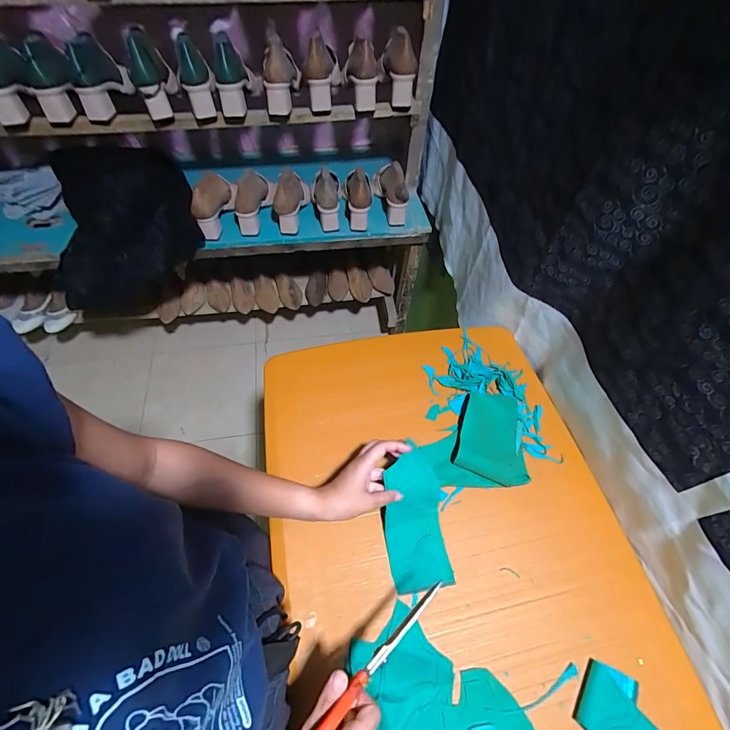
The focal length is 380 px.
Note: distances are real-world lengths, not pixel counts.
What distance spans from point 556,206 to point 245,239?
2.270 feet

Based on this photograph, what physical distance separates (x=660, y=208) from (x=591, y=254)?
0.315 feet

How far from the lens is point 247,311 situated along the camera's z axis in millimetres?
1252

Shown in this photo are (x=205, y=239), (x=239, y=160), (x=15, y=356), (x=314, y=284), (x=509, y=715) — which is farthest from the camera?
(x=314, y=284)

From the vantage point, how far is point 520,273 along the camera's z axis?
24.07 inches

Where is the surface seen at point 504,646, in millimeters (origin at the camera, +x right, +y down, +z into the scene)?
(169, 342, 459)

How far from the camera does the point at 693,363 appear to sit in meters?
0.38

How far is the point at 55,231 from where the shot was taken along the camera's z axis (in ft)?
2.94

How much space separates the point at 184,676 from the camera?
21.9 centimetres

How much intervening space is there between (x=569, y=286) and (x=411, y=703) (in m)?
0.55

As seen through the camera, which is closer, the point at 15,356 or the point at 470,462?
the point at 15,356

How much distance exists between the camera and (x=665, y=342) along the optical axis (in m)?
0.41

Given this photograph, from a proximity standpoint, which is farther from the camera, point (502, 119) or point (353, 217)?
point (353, 217)

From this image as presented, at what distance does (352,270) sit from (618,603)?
1158 millimetres

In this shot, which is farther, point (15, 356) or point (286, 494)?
point (286, 494)

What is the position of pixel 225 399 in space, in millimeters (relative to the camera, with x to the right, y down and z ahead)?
(-505, 124, 1370)

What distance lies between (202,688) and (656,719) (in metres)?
0.52

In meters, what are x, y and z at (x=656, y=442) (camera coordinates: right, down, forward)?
(0.345, 0.092, 0.447)

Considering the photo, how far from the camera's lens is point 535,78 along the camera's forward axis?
0.64 metres

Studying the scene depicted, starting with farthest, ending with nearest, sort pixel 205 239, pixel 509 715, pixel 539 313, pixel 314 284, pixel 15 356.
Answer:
pixel 314 284
pixel 205 239
pixel 539 313
pixel 509 715
pixel 15 356

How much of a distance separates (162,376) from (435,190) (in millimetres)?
1131

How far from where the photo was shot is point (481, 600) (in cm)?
48.5

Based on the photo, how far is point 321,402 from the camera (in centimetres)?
61.4
